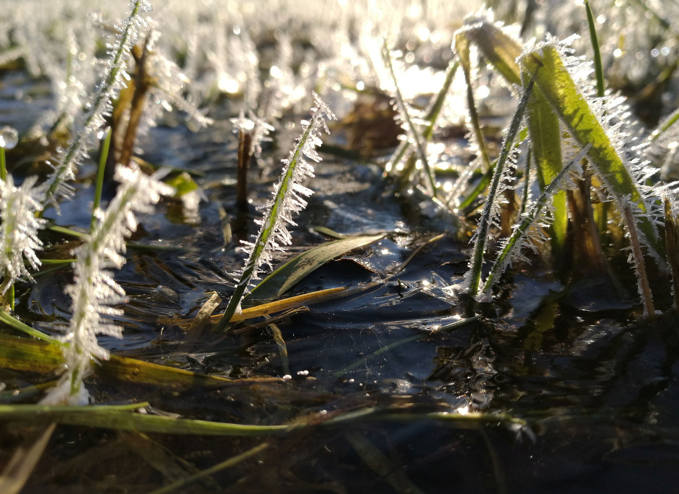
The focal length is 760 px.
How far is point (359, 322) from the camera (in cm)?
18.4
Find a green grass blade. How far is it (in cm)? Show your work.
Pixel: (493, 193)
Opposite edges: (469, 290), (531, 78)
Apparent size = sqrt((531 - 469)^2 + (290 - 78)^2) = 221 px
Real size ≈ 5.1 cm
Depth = focal length * real size / apparent size = 760 * 5.1 / 221 = 17.5 cm
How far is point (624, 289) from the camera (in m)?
0.188
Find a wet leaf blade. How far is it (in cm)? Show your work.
Pixel: (306, 266)
Opposite edges: (244, 300), (385, 233)
Apparent size = sqrt((385 - 244)^2 + (300 - 233)^2) = 156 px
Real size ≈ 4.0 cm
Depth = focal length * real size / apparent size = 760 * 4.0 / 156 = 19.5 cm
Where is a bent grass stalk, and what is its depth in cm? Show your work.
Pixel: (282, 204)
Opposite edges: (223, 330), (327, 106)
Apparent size = sqrt((327 - 223)^2 + (330 - 106)^2) = 247 px
Real size ≈ 5.4 cm
Depth = focal length * real size / apparent size = 760 * 5.4 / 247 = 16.6 cm
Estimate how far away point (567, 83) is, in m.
0.173
